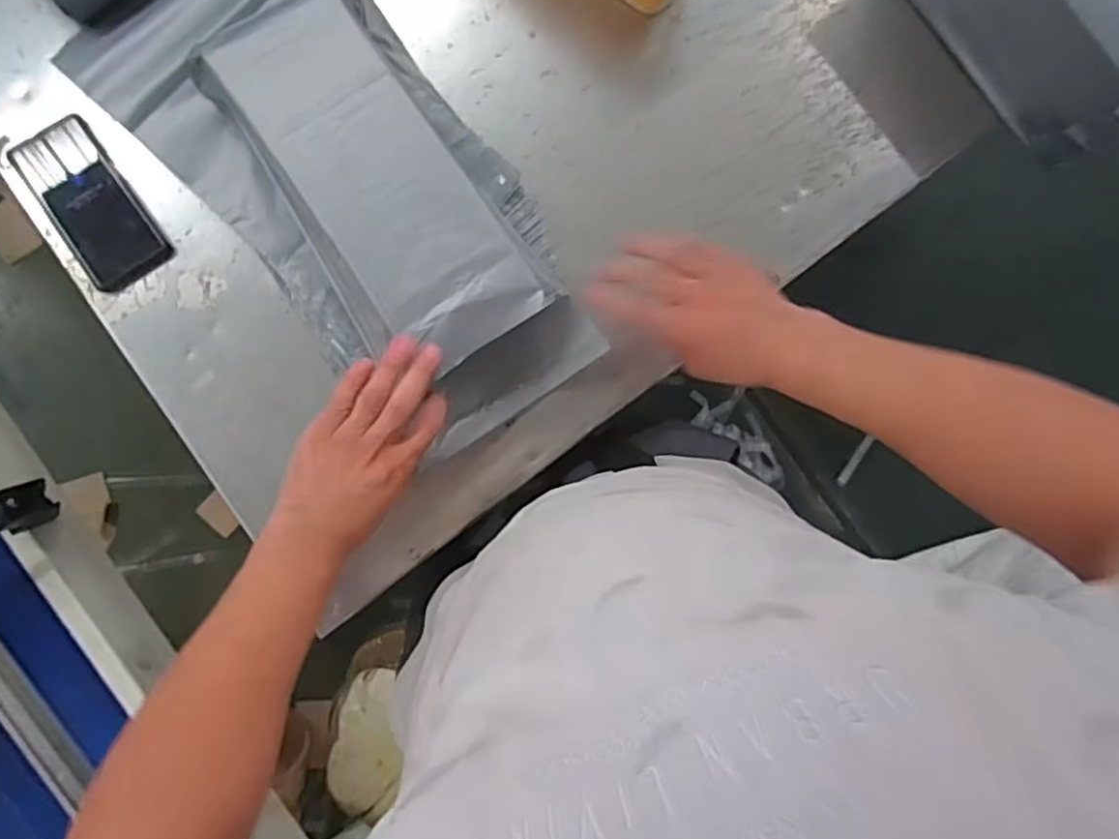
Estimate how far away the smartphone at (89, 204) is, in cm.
64.3
